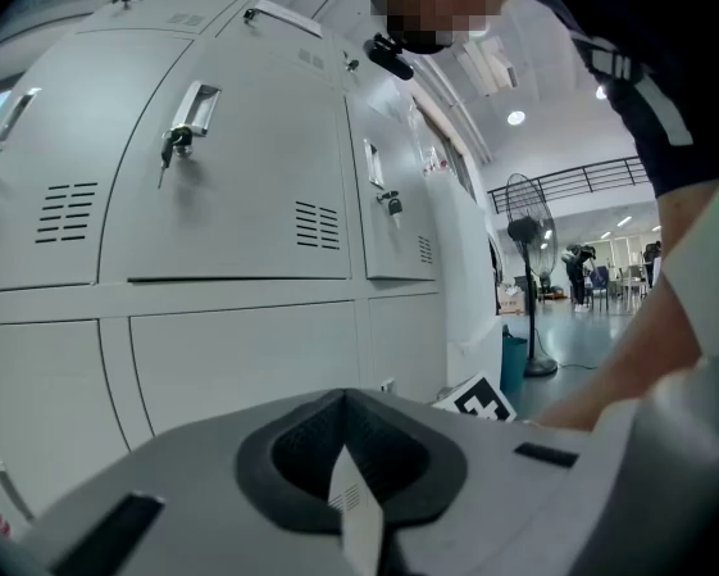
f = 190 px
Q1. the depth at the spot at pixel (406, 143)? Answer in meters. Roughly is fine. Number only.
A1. 0.48

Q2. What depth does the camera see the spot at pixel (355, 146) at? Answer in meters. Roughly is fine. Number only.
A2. 0.31

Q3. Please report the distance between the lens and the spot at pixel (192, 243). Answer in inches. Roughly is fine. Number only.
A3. 6

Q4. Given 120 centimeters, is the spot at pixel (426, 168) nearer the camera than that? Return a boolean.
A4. true

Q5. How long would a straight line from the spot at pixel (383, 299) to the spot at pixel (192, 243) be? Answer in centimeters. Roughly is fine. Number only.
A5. 27

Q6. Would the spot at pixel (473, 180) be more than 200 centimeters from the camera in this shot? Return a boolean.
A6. true

